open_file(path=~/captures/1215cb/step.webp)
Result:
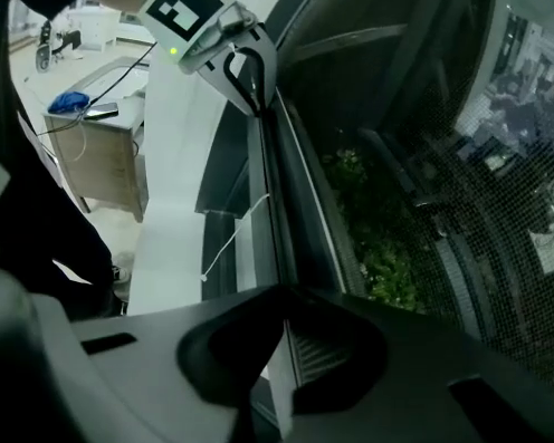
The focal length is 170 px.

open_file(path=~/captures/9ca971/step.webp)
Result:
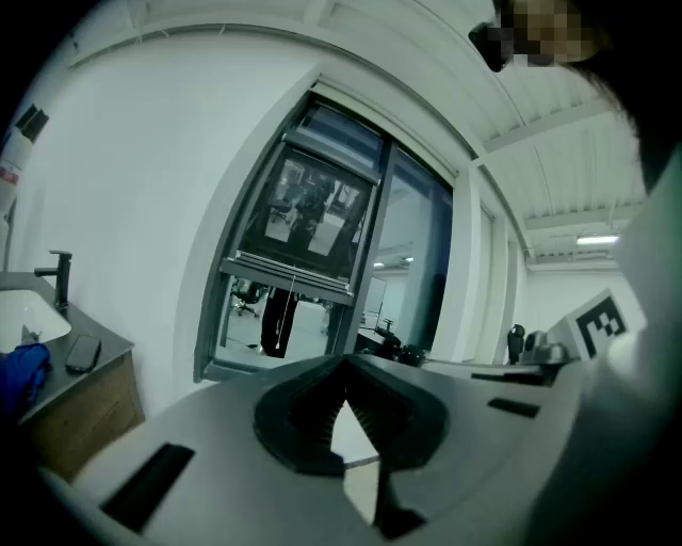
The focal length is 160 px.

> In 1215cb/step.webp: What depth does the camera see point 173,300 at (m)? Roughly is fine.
0.64 metres
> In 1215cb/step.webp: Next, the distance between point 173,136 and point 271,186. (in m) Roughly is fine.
0.51 metres
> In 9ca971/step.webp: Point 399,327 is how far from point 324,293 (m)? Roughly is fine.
0.86 metres
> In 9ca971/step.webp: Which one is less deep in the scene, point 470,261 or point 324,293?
point 324,293
